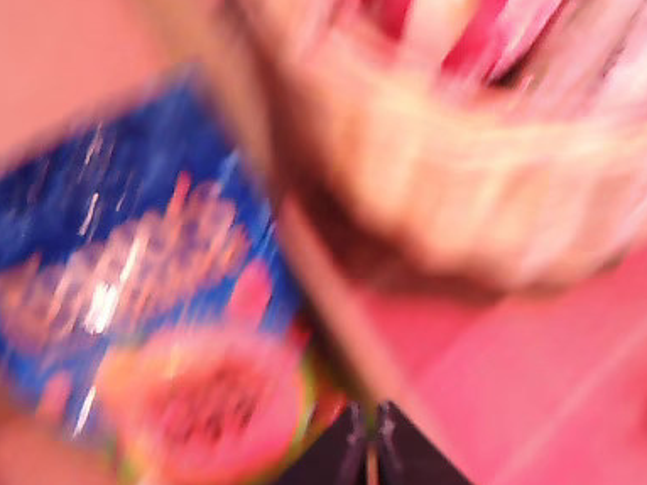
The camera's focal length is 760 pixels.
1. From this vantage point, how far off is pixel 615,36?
270 mm, roughly.
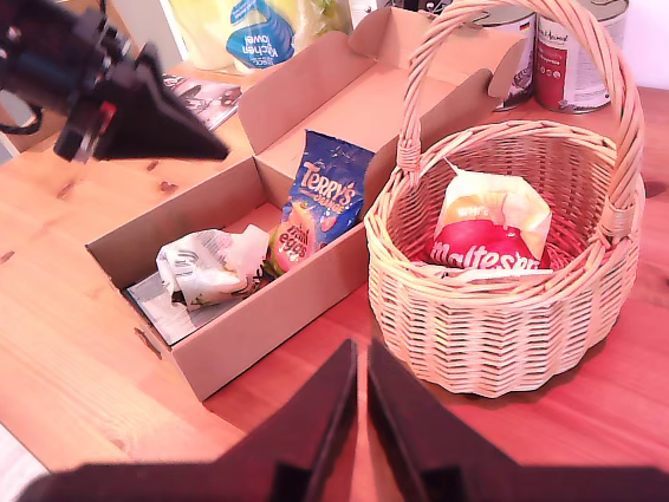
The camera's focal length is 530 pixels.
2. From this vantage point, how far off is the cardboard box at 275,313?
454 mm, roughly.
